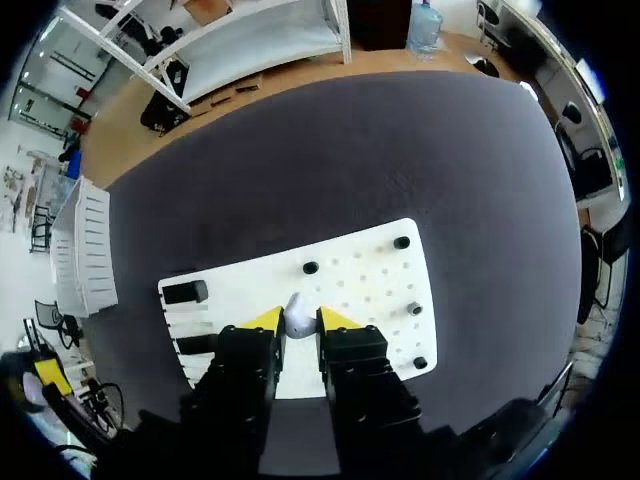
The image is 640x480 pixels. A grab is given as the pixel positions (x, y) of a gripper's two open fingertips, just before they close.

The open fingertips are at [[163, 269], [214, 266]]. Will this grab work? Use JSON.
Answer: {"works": false, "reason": "misses"}

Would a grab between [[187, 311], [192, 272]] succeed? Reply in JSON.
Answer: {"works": true}

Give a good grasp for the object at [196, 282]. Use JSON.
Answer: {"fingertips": [[185, 272], [193, 310]]}

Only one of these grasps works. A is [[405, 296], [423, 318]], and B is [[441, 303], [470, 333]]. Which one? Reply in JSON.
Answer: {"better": "A", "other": "misses"}

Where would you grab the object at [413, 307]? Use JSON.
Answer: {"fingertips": [[404, 296], [424, 318]]}

